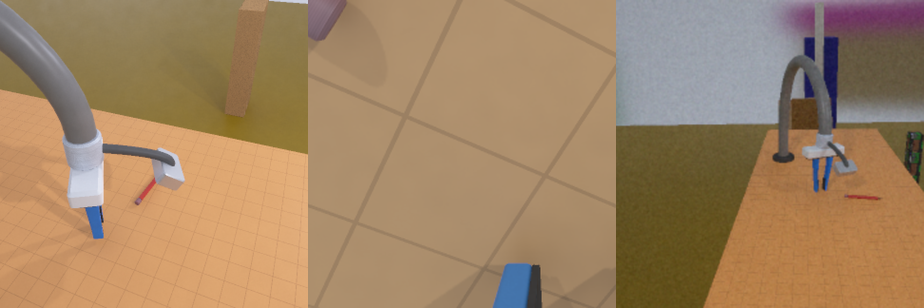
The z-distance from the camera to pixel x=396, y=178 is 145 millimetres.
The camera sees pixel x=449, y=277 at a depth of 162 millimetres.
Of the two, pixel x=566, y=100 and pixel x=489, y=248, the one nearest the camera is pixel x=566, y=100.
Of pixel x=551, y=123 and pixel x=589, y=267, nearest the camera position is pixel x=551, y=123.
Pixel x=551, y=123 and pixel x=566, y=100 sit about 7 millimetres from each other.
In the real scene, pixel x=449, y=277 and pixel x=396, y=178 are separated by 33 millimetres, point to point.
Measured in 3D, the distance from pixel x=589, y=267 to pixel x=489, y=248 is 26 millimetres.
